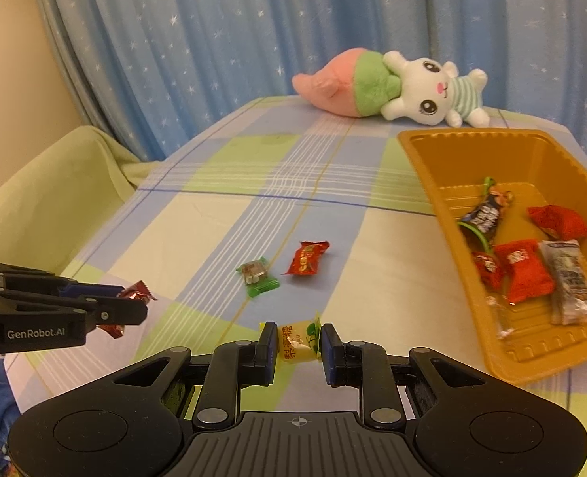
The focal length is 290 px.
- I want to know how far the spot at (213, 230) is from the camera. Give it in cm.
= 35.1
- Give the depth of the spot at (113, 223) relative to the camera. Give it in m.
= 0.435
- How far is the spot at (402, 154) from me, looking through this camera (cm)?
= 38.8
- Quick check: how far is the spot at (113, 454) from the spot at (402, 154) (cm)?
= 42.9
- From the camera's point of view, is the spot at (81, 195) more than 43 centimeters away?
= yes
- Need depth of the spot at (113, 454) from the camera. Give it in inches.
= 1.4
